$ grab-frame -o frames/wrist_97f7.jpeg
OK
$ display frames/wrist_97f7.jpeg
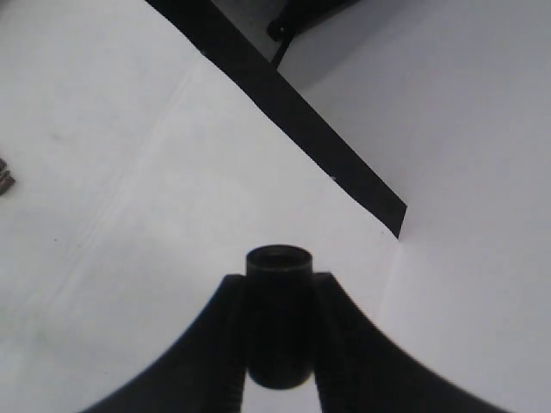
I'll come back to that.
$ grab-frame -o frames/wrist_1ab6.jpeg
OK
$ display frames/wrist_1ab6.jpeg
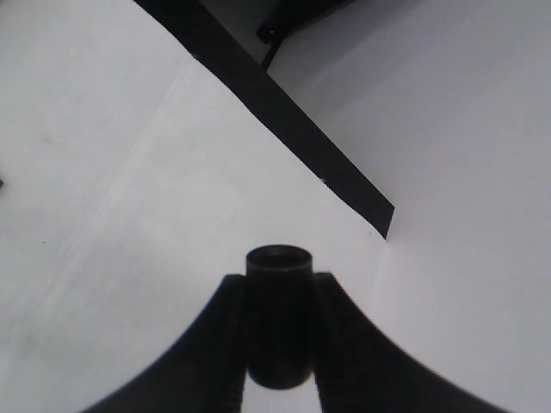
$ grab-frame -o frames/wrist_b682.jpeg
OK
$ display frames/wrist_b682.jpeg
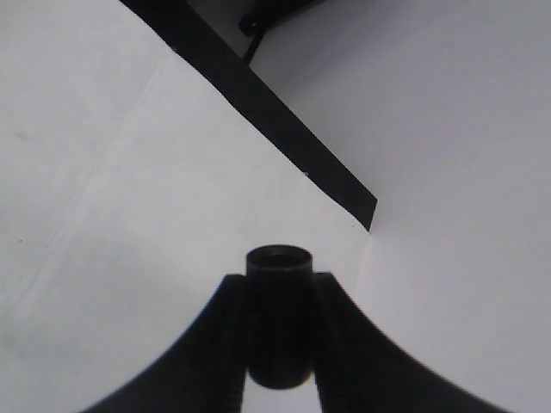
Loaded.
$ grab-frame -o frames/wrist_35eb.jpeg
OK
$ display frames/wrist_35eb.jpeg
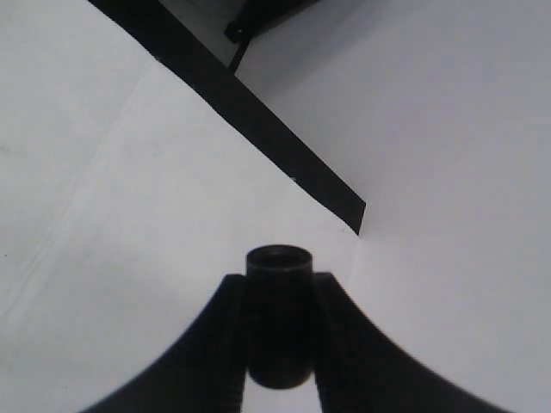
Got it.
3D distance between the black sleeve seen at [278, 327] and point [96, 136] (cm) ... 32.7
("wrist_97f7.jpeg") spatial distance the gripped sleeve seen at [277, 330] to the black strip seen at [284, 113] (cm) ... 41.6
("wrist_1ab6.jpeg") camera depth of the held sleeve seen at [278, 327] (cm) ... 11.0
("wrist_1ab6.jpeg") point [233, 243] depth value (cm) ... 44.8
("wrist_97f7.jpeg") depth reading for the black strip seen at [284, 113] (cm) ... 50.6
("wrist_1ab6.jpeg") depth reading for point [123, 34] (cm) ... 39.3
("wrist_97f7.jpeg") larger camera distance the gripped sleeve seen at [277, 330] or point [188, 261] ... point [188, 261]
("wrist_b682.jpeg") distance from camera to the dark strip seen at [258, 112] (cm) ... 50.9
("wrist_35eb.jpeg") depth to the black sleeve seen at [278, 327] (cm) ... 10.9
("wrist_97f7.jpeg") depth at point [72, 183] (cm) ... 34.5
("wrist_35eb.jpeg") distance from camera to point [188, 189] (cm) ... 44.1
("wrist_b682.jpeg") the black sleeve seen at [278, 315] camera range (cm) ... 10.9
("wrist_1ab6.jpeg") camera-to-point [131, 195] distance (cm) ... 38.0
